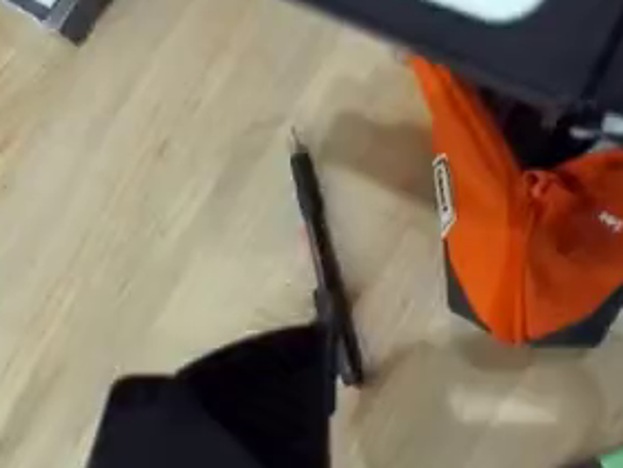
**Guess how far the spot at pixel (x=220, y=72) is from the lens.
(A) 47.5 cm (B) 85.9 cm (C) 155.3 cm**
A

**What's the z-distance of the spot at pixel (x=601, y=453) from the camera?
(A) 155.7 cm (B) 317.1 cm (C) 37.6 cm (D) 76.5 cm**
C

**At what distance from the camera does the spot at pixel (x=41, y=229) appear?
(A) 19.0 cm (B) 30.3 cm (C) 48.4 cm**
C

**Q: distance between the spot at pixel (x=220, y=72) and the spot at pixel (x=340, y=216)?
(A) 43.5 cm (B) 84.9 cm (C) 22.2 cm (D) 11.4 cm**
D

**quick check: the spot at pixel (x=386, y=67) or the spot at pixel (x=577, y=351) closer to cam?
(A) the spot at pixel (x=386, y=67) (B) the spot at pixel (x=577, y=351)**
B

